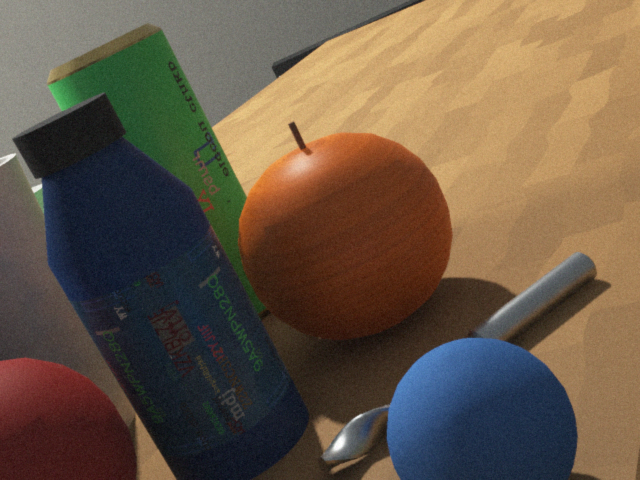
1. hey which is further back, pixel (286, 240) or the bottle at (161, 299)
Reply in plain English.
Pixel (286, 240) lies farther out.
2. Who's farther from the camera here, pixel (456, 471) or pixel (377, 394)? Reply in plain English.
Pixel (377, 394) is farther.
3. how far the bottle at (161, 299) from pixel (378, 226)
Give it in cm. Reply in plain English.
Best guess: 7.7 centimetres.
4. the depth at pixel (201, 138) (cm)? Reply in plain English.
Around 37.2 centimetres.
